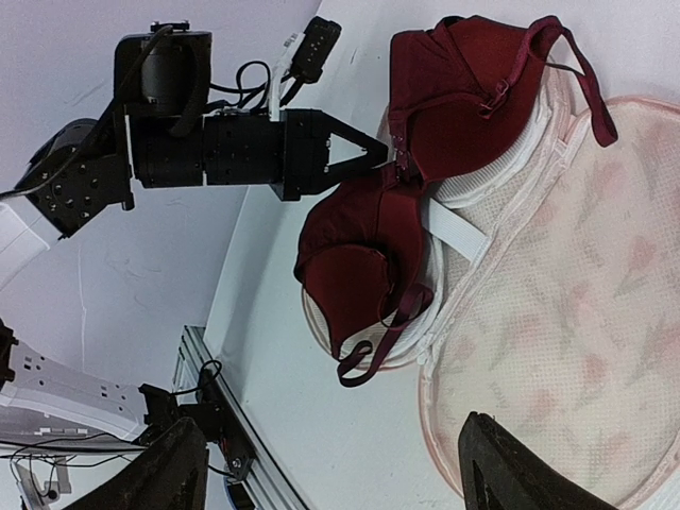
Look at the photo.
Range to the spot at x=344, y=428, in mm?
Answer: Estimated at 341 mm.
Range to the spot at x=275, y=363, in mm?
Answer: Estimated at 445 mm.
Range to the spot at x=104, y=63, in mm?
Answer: Estimated at 385 mm.
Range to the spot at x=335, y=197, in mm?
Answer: Estimated at 332 mm.
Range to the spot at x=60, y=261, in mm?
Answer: Estimated at 454 mm.
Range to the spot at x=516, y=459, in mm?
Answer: Estimated at 67 mm.
